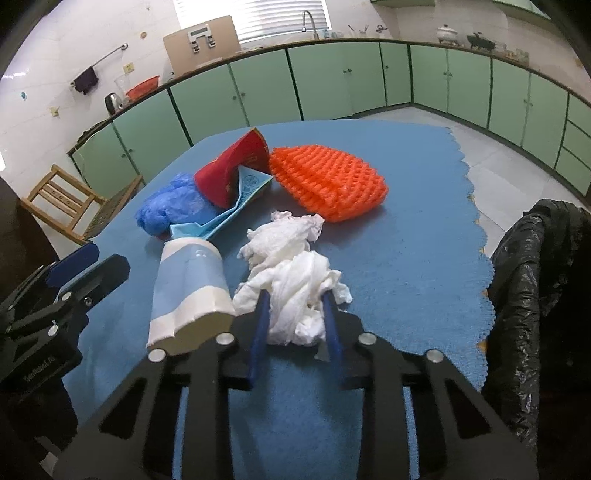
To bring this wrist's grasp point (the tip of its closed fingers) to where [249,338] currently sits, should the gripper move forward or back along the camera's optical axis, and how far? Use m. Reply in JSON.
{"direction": "back", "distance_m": 0.049}

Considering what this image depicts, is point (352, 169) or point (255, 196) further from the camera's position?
point (255, 196)

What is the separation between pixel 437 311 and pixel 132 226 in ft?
1.302

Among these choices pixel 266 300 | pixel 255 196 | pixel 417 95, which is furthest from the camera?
pixel 417 95

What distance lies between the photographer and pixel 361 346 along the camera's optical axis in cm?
7.2

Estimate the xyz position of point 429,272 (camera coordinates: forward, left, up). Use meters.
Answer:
(0.140, -0.093, -0.022)

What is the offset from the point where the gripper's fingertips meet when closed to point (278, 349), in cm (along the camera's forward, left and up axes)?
(0.0, 1.3, -3.1)

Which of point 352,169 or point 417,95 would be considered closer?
point 352,169

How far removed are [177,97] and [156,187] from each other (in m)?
1.225

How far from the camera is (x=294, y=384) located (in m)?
0.113

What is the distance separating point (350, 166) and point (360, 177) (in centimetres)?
1.8

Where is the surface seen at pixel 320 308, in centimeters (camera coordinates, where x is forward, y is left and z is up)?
(11.6, -1.2, -3.5)

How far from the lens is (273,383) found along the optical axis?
115 mm

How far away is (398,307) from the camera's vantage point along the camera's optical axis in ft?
0.428

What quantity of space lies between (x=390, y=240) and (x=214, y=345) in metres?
0.149

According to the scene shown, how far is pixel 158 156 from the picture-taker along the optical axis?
1272mm

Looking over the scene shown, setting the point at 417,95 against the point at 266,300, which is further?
the point at 417,95

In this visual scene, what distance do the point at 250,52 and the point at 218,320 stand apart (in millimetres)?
1671

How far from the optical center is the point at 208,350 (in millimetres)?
68

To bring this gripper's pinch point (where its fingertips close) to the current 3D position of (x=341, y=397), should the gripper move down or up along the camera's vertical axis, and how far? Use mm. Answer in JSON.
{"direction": "down", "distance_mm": 49}

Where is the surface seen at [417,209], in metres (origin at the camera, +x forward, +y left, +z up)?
(0.186, -0.110, 0.030)

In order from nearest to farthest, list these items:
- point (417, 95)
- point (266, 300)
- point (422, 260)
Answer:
point (266, 300) → point (422, 260) → point (417, 95)

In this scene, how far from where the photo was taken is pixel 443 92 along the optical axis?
1.435 m

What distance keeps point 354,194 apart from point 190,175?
18.1 cm

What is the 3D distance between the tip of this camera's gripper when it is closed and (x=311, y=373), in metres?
0.043

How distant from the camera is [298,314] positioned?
0.110m

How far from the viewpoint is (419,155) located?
249 millimetres
